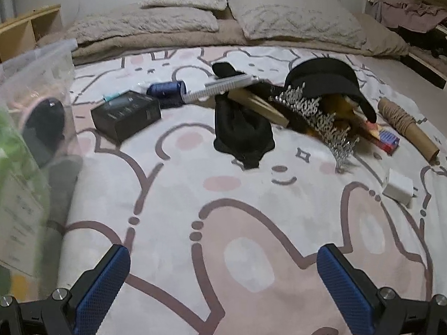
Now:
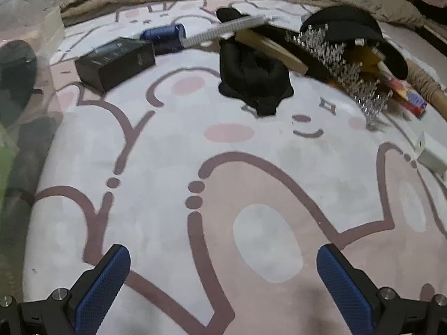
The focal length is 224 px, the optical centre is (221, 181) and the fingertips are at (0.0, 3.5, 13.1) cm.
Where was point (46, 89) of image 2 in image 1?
[66, 134]
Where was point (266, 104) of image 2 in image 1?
[250, 158]
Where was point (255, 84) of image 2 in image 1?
[243, 141]
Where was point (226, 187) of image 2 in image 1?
[219, 225]
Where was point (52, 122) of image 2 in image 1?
[74, 165]
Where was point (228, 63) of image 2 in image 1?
[222, 120]
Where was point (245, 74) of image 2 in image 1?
[235, 131]
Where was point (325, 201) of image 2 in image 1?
[293, 234]
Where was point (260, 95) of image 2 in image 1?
[246, 151]
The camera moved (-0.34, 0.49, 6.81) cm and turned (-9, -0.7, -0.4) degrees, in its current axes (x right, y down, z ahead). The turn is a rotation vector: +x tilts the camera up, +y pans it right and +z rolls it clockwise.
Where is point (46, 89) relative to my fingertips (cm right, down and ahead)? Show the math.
Same point in image 1: (66, 134)
Lens distortion: too large to triangulate
Depth by eye ≈ 19.5 cm
Right of the camera ≈ -21.7 cm
Down from the camera ≈ -11.3 cm
Offset = (right, down, depth) - fingertips = (-21.7, -11.3, 19.5) - (0.0, 3.5, 13.1) = (-21.7, -14.8, 6.4) cm
Between the fingers? no
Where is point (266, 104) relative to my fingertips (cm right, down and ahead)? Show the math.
Same point in image 1: (250, 158)
Lens distortion: too large to triangulate
Depth by eye ≈ 23.1 cm
Right of the camera ≈ 4.9 cm
Down from the camera ≈ -8.5 cm
Offset = (right, down, depth) - fingertips = (4.9, -8.5, 23.1) - (0.0, 3.5, 13.1) = (4.9, -12.0, 10.0) cm
Between the fingers? no
